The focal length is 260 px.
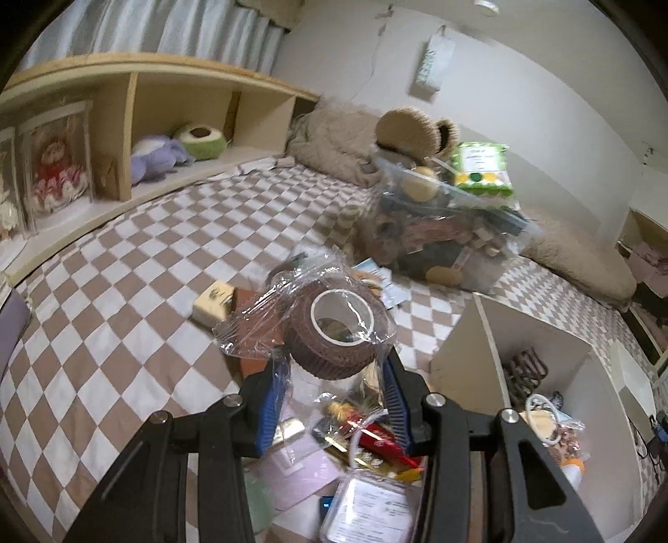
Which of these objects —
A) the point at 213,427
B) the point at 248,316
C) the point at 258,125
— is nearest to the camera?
the point at 213,427

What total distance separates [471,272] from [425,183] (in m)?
0.231

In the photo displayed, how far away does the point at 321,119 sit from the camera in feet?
2.809

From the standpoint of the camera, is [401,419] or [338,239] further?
[338,239]

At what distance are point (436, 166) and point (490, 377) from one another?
356 millimetres

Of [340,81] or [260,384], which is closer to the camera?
[260,384]

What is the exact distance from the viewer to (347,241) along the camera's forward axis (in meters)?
0.519

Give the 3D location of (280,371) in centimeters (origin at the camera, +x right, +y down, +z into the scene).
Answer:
(-2.0, 3.2, 9.3)

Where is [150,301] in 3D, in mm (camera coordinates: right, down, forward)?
(-209, 17, 243)

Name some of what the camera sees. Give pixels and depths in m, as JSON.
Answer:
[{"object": "white container", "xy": [538, 346], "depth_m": 0.257}, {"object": "wooden shelf", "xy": [175, 125], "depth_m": 0.572}, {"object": "brown tape roll", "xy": [339, 334], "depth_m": 0.101}, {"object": "checkered bedcover", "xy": [125, 292], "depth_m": 0.235}]

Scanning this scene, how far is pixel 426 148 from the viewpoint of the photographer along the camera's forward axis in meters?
0.363

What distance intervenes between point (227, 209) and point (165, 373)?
37.7 cm

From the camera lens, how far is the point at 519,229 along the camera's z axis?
40.3 centimetres

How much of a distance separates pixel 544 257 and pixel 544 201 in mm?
431

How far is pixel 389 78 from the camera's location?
0.895 meters

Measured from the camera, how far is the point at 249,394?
8.1 centimetres

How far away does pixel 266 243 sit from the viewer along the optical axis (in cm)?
43.0

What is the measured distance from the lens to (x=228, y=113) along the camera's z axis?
0.796 meters
